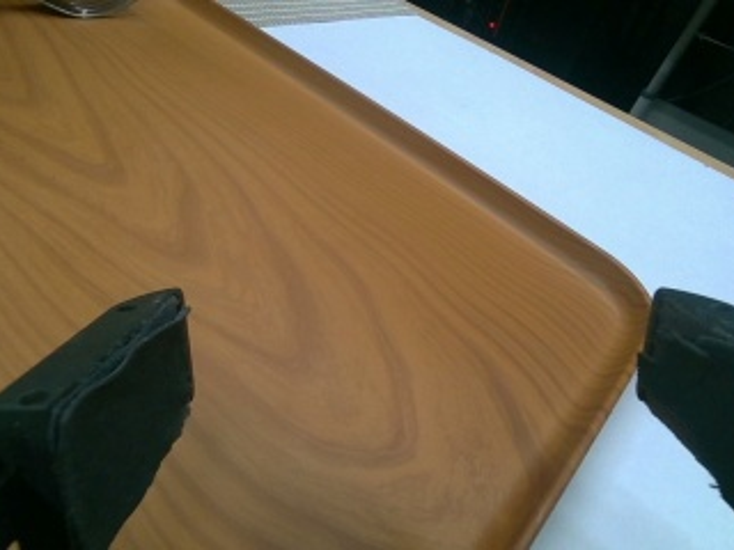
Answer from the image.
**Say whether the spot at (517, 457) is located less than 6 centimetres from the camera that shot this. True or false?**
false

